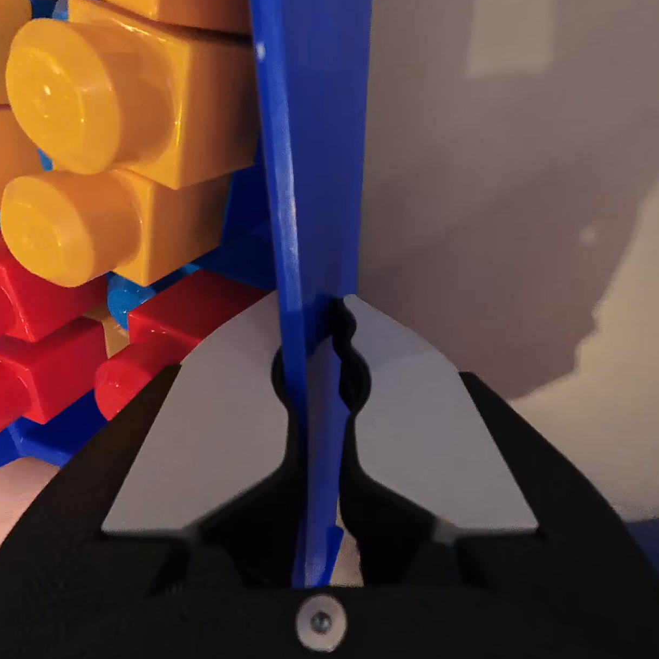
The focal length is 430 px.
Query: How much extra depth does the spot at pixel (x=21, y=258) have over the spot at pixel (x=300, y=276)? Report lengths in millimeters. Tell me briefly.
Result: 23 mm more distance.
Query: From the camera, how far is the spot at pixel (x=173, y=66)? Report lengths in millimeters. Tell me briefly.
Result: Looks like 84 mm.
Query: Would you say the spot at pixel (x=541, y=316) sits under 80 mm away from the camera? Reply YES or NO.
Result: NO.
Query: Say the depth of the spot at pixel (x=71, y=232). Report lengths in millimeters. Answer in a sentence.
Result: It's about 97 mm away.
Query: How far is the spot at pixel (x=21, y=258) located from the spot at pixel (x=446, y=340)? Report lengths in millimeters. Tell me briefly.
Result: About 174 mm, straight-line.
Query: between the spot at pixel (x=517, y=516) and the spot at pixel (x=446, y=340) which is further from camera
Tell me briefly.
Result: Looks like the spot at pixel (x=446, y=340).
